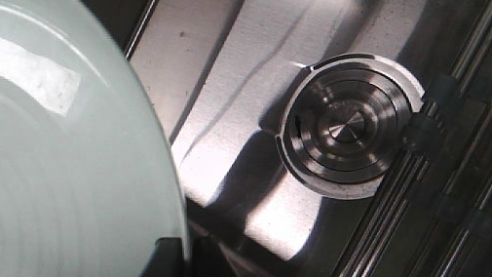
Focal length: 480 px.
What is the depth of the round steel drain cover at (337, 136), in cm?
45.1
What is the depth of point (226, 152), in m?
0.508
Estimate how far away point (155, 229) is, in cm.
13.8
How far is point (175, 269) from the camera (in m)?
0.097
